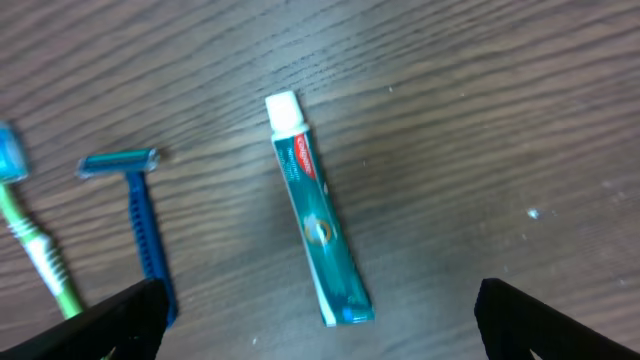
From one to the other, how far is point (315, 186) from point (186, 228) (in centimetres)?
9.0

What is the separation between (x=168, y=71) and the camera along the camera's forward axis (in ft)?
0.601

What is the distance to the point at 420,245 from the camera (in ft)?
0.649

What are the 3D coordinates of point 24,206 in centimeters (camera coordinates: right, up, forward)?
(-18.5, -1.8, 20.3)

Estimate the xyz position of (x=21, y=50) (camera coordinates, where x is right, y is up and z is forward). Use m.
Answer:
(-0.169, 0.073, 0.184)

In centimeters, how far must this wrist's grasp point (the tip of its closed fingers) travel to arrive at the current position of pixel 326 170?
10.4

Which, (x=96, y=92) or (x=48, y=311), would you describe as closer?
(x=96, y=92)

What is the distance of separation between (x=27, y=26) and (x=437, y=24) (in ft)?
0.747

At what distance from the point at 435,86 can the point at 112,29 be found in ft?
0.600

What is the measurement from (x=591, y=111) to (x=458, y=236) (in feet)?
0.328

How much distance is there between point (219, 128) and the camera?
0.189 meters

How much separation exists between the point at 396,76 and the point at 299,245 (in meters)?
0.114

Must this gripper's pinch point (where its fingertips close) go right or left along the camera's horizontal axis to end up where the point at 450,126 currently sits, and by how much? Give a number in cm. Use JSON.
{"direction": "right", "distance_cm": 7.6}

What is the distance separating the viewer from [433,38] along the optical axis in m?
0.174

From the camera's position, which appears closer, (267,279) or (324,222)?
(324,222)

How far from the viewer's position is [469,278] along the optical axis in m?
0.201

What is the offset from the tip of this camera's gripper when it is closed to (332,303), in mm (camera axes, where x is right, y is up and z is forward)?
(10, -41, 102)

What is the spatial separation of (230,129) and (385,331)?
0.161 m

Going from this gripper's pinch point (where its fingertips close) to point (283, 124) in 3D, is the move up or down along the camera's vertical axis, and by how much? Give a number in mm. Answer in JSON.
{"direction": "up", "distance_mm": 62}

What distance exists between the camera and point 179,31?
179 mm

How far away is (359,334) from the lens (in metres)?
0.212

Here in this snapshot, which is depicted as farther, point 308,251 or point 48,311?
point 48,311

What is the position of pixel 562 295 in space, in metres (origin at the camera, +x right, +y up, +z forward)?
(0.154, -0.073, 0.201)

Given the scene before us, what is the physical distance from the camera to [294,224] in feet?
0.651

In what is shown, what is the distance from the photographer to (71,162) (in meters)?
0.196
